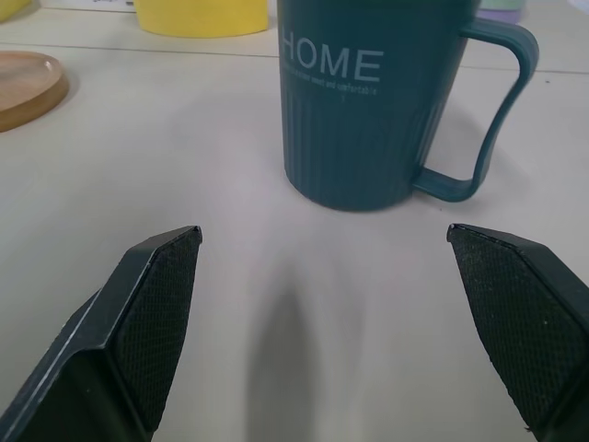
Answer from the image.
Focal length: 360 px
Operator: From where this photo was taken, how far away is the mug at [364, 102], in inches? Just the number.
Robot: 5.3
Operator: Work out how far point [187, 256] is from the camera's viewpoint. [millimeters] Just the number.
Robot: 90
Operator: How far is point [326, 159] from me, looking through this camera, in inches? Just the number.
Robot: 6.3
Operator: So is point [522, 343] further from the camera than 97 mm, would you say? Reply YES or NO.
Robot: NO
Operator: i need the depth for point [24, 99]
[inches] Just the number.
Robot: 9.6
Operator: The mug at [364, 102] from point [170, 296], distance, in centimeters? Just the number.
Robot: 9.9
